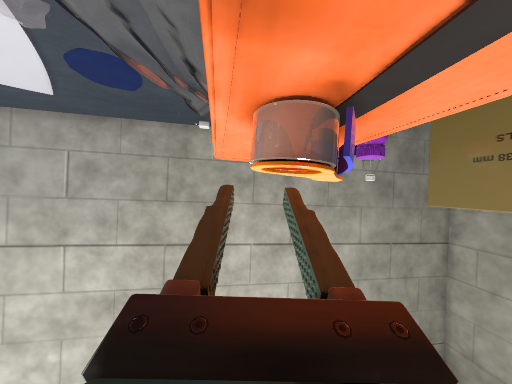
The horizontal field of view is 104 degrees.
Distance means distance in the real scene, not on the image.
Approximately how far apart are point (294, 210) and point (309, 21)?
9.9 centimetres

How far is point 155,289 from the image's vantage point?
2.986 ft

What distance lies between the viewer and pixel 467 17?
3.36 inches

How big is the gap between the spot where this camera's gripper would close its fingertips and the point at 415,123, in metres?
0.20

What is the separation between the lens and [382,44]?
0.354ft

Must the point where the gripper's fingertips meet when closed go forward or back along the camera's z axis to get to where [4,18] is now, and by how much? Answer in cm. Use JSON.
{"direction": "forward", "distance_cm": 18.2}

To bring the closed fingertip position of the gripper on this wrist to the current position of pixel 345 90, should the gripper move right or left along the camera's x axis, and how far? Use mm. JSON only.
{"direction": "right", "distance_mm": 67}

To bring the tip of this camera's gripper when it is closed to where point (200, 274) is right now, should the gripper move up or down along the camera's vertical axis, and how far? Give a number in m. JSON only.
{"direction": "down", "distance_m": 0.029}

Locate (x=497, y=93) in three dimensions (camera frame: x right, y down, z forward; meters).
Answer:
(0.177, -0.072, 0.147)

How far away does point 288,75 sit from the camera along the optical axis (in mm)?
139

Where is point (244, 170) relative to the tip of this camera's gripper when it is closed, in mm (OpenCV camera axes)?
(-58, -108, 810)

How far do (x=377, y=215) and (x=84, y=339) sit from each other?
1521 mm

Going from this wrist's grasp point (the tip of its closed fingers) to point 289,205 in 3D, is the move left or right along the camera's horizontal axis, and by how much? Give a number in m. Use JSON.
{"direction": "right", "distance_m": 0.021}

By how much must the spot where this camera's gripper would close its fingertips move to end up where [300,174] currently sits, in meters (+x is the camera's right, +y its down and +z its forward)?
(0.049, -0.023, 0.063)

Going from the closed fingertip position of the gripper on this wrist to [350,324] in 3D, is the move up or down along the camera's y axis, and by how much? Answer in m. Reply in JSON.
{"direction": "down", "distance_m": 0.032}

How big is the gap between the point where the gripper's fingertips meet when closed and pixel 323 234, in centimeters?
7.3

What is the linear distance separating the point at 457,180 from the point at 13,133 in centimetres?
169.4

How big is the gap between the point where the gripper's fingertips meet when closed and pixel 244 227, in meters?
0.83

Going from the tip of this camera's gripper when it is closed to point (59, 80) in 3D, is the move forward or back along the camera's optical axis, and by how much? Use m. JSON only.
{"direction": "forward", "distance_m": 0.397}

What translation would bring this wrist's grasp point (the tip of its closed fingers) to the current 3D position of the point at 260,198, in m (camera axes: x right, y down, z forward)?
(0.020, 0.030, 0.825)
